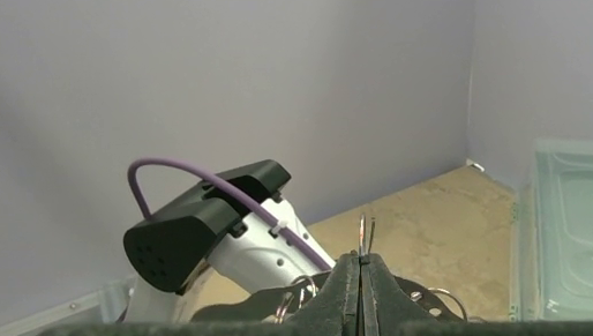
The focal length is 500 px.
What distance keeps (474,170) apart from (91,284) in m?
0.813

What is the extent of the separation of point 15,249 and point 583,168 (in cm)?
87.6

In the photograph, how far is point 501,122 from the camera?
103.8 centimetres

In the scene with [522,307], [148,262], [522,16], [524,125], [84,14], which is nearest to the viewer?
[148,262]

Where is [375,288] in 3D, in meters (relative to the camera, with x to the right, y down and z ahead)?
(0.017, 0.026, 0.106)

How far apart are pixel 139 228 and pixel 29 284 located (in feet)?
1.911

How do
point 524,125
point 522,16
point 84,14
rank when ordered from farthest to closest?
point 524,125
point 522,16
point 84,14

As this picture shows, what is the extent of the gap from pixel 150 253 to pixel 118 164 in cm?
48.3

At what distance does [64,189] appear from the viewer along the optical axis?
836mm

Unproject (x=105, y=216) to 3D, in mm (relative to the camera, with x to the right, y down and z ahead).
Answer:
(-312, 79, 882)

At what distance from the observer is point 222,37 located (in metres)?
0.836

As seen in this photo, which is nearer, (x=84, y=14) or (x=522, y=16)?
(x=84, y=14)

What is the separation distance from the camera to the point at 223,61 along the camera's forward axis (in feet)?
2.803

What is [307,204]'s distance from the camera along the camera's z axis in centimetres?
103.7

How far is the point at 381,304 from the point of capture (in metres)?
0.096

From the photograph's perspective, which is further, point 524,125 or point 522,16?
point 524,125

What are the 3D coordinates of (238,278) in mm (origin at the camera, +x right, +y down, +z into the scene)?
(-42, 82, 383)

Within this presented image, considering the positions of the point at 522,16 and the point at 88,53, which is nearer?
the point at 88,53

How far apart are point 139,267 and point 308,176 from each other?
61.1 cm

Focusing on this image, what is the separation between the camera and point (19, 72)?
74.4 cm

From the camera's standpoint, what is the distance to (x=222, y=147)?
914 millimetres

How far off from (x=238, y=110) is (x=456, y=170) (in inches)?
21.24

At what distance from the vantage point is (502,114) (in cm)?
103.0
